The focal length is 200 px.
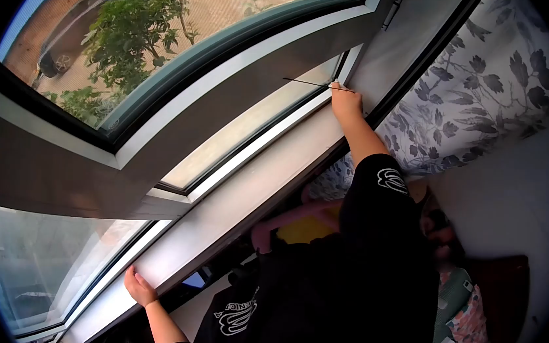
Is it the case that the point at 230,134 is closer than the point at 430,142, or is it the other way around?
the point at 430,142

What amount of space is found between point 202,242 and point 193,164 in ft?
0.726

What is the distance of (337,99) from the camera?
486mm

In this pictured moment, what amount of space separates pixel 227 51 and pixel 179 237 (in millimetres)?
480

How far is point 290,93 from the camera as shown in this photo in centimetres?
59.8

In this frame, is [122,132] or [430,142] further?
[430,142]

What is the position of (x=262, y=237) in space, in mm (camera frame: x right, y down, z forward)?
(-80, 434, 1275)

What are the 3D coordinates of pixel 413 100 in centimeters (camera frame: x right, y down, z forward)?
(21.0, -10.9, 23.8)

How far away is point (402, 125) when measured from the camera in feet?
0.994

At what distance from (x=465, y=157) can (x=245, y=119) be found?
0.544 m

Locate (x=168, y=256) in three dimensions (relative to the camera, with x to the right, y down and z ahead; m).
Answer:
(-0.301, 0.239, 0.475)

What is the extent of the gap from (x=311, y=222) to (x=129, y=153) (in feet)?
4.194

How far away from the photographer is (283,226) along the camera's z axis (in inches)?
53.21

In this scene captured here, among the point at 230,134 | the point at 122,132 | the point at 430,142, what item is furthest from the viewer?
the point at 230,134

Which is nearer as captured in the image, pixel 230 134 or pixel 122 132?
pixel 122 132

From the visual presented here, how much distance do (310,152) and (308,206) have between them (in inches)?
34.50

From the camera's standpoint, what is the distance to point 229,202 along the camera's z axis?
511mm

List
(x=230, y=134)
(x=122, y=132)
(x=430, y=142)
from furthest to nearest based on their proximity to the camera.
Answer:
(x=230, y=134)
(x=430, y=142)
(x=122, y=132)

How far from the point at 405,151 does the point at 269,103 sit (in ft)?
1.345

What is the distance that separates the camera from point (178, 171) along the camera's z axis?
534 mm

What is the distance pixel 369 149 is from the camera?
381 millimetres

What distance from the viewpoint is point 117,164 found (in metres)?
0.177

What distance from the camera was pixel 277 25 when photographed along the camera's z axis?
0.677ft
